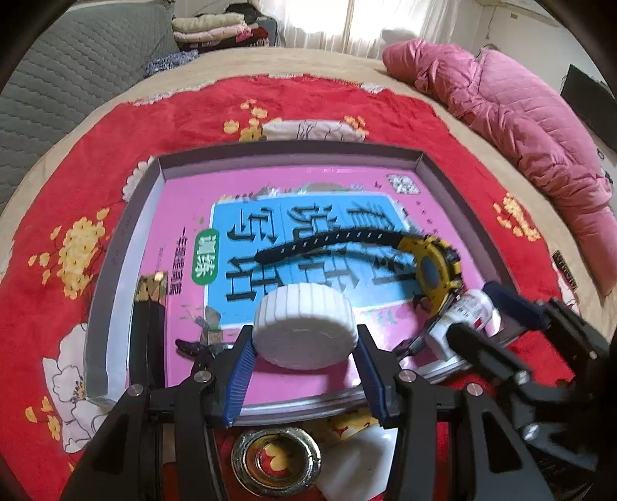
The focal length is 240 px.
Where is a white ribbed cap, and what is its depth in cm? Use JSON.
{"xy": [305, 326], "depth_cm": 9.7}
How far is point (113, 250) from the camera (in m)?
0.129
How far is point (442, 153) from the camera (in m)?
0.306
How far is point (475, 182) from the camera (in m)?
0.282
